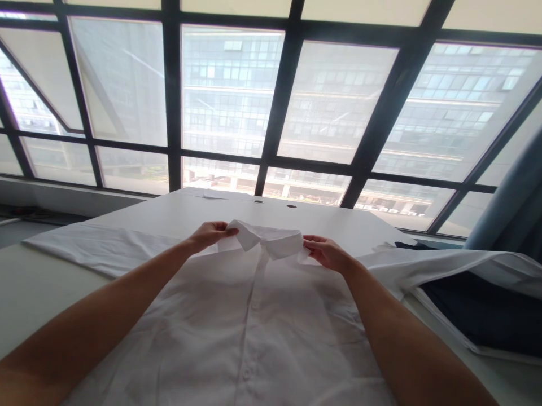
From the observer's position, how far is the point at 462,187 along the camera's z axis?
176.7 centimetres

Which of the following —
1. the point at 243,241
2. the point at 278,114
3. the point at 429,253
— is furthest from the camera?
the point at 278,114

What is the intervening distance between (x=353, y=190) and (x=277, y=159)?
73.3 centimetres

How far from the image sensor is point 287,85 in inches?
52.76

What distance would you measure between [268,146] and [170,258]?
4.569ft

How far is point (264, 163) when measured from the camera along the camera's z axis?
1.55 m

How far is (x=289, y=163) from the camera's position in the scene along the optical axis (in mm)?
1567

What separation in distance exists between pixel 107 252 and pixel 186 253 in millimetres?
254

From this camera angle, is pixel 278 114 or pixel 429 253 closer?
pixel 429 253

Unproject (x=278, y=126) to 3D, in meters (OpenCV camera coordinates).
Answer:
(0.053, -0.785, 1.405)

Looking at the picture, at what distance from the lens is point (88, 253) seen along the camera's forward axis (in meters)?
0.40

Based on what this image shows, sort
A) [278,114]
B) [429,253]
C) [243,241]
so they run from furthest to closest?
[278,114] → [429,253] → [243,241]

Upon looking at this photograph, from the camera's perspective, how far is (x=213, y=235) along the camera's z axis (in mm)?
377

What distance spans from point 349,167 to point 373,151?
0.23m

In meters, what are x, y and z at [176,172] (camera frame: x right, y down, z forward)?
(-0.911, -0.391, 1.679)

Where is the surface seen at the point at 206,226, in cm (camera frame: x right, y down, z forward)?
(-14.8, 7.2, 40.3)

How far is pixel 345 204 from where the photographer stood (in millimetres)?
1632

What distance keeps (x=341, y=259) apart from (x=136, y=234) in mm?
550

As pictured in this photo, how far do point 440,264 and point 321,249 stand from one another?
295 millimetres

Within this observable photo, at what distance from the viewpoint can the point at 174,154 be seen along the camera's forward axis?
1582 millimetres

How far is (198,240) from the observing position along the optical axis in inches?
13.95

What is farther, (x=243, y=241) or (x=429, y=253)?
(x=429, y=253)
